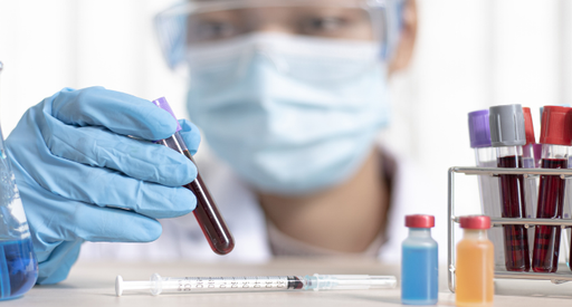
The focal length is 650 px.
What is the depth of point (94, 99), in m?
0.280
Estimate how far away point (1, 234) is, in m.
0.248
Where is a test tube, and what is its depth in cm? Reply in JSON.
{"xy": [512, 183], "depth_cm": 26.4}
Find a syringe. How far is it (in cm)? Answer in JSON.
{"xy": [256, 282], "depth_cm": 27.8}
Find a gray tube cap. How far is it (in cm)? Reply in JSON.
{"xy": [506, 126], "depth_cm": 25.9}
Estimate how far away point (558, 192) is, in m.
0.261
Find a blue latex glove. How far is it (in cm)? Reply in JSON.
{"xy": [97, 172], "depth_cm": 28.1}
